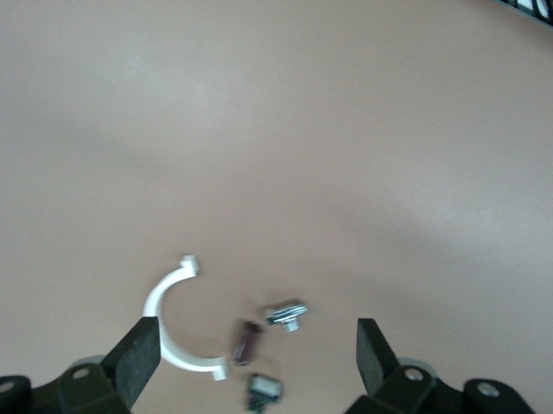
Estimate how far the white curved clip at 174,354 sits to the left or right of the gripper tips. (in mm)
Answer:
left by 154 millimeters
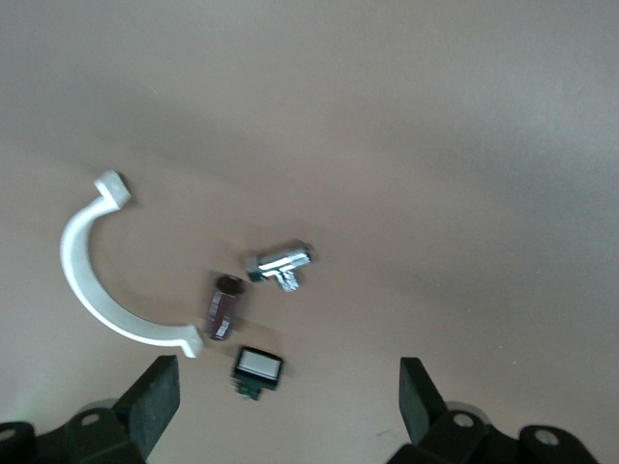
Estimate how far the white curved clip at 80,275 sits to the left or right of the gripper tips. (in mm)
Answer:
left by 219 millimeters
